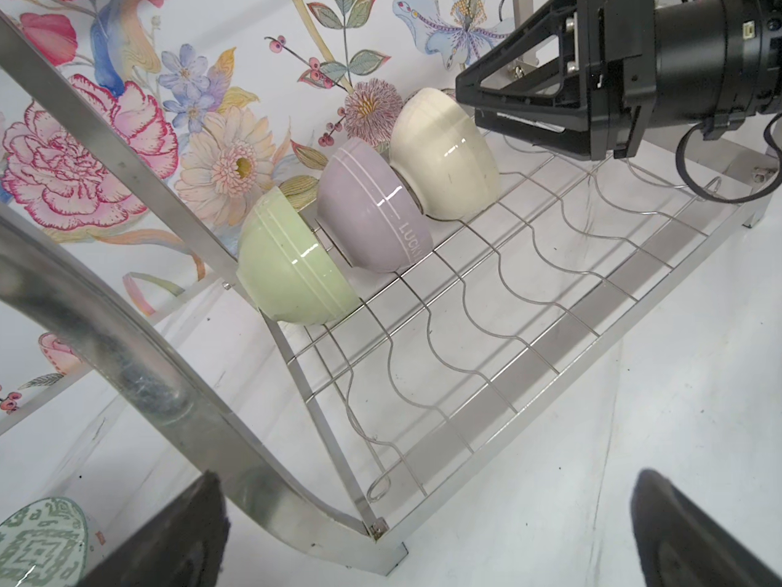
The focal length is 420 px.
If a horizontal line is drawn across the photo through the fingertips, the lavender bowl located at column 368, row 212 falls above it.
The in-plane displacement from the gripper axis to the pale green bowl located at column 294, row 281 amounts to 95 mm left and 61 mm down.
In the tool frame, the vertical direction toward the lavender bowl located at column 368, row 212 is down.
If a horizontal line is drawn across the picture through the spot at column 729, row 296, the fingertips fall below it.
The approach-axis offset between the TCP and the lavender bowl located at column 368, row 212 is 235 mm.
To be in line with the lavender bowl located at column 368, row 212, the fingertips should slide 43 mm left.
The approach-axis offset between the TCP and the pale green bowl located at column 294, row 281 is 203 mm.
